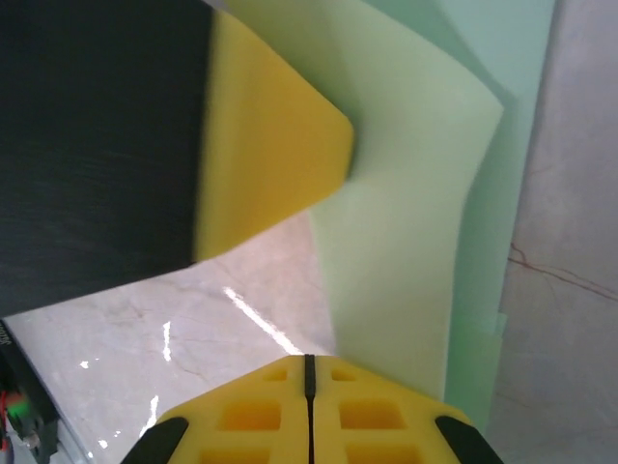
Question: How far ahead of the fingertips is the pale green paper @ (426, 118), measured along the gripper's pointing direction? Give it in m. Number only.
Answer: 0.006

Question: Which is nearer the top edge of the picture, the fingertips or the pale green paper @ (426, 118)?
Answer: the pale green paper @ (426, 118)

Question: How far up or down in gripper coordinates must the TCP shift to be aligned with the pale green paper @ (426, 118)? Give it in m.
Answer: 0.060 up

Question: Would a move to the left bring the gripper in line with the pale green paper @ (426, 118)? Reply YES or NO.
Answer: NO

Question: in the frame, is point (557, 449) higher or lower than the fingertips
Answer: lower

